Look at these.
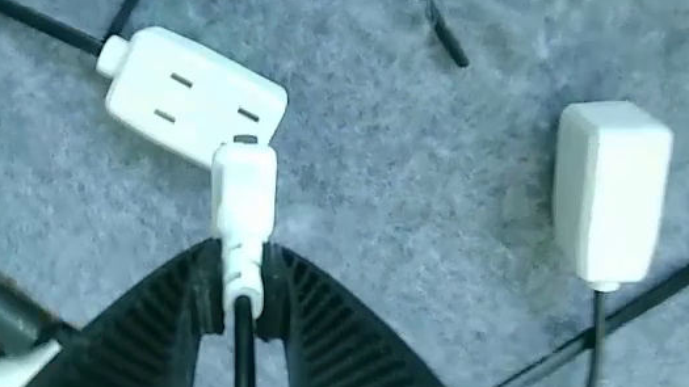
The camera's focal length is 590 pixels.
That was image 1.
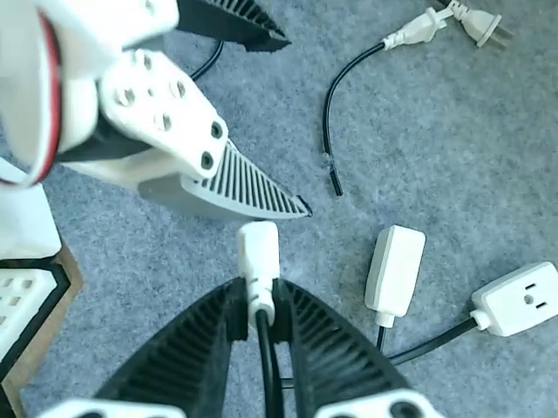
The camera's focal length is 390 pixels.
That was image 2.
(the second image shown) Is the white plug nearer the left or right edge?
right

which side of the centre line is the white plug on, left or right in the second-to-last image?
right

